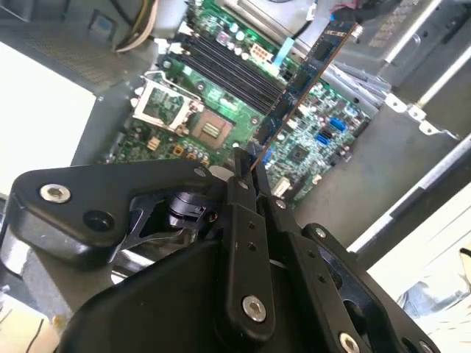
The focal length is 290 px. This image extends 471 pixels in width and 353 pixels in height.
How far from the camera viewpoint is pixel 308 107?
0.346 meters

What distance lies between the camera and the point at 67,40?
254 millimetres

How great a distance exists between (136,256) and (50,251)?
0.691 feet

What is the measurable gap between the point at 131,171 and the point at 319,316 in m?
0.067

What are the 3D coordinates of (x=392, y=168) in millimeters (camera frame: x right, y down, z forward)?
(157, -7, 289)

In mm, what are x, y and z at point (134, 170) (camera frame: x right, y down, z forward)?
(-32, -2, 94)

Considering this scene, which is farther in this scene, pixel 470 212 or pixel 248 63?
pixel 470 212

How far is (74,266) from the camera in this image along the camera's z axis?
6.6 cm

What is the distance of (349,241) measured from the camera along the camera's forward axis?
293mm

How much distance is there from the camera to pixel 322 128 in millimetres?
357

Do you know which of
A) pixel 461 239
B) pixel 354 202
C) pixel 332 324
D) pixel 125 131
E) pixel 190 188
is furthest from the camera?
pixel 461 239

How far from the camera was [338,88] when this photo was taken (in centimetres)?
34.7

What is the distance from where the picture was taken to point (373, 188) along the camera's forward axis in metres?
0.301

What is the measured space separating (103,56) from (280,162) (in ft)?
0.765

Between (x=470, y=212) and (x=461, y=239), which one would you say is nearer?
(x=470, y=212)

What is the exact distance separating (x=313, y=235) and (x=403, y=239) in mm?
170

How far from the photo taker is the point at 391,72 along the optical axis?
8.16 inches

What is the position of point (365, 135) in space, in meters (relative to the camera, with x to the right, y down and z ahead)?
(0.160, -0.049, 0.353)

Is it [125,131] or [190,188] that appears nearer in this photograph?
[190,188]

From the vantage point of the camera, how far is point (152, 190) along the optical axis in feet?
0.299

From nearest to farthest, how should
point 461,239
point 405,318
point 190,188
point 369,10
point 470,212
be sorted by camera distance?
point 405,318 < point 190,188 < point 369,10 < point 470,212 < point 461,239

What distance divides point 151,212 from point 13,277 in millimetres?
40

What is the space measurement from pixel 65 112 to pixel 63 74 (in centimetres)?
2.6
